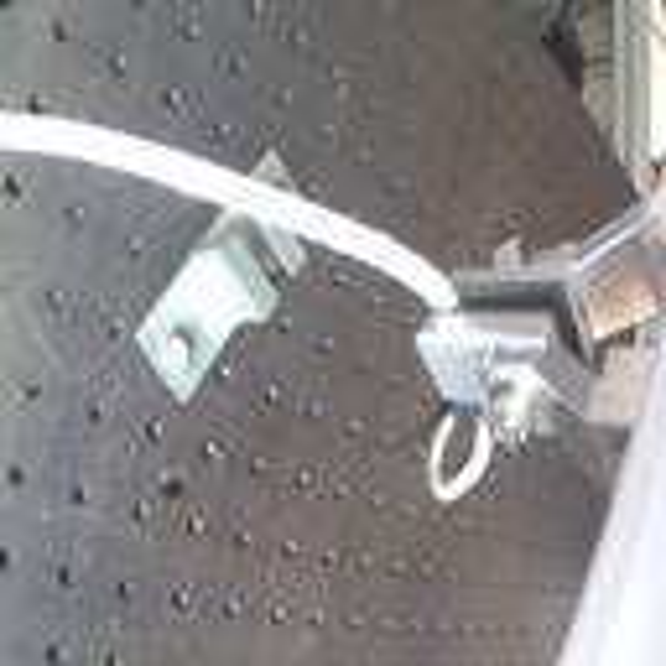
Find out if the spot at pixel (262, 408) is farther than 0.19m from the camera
Yep.

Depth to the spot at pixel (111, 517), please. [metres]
0.195m.

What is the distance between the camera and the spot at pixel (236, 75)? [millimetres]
230mm.

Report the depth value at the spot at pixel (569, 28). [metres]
1.110m.

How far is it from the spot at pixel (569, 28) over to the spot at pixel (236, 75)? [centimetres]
115.1cm.

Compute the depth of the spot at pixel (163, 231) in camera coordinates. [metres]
0.209m.

